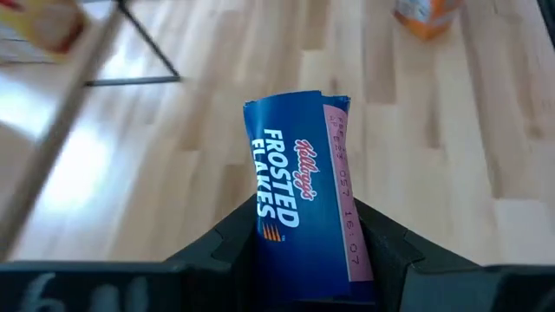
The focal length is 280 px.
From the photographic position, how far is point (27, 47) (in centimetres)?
28.2

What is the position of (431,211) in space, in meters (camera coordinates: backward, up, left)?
(-0.298, -0.056, -0.163)

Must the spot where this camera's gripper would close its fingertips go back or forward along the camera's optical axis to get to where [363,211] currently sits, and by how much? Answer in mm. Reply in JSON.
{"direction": "back", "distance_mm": 22}

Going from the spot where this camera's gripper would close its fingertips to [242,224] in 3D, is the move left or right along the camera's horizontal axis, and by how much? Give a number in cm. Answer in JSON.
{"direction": "left", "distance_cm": 2.0}

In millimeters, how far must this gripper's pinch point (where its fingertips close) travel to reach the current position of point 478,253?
258

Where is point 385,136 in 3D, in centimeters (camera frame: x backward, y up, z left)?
(-34.6, 2.7, -13.1)

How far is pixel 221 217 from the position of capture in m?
0.35

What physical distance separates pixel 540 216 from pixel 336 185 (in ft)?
1.03

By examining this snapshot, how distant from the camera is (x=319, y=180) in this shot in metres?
0.08

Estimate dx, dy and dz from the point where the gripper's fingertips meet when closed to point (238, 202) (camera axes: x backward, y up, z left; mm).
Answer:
(-243, -36, 61)

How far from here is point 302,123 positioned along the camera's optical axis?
8.5 centimetres

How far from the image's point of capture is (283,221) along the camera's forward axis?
2.98 inches

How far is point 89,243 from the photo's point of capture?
1.226 feet

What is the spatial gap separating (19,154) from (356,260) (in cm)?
32.2

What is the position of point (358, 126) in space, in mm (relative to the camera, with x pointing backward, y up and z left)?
(-361, 42, -102)

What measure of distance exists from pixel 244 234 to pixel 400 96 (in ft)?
1.16

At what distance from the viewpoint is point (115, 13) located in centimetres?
33.7

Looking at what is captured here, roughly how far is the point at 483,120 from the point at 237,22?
1.352ft

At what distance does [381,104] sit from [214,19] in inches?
13.81

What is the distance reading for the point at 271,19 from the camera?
1.588 ft

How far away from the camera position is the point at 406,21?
40.4 centimetres

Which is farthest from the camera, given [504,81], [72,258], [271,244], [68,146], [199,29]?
[199,29]

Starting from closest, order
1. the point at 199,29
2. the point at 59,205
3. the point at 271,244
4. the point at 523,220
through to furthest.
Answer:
1. the point at 271,244
2. the point at 523,220
3. the point at 59,205
4. the point at 199,29

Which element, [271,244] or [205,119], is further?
[205,119]

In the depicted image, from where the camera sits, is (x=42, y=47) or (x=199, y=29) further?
(x=199, y=29)

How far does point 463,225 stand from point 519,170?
0.09 m
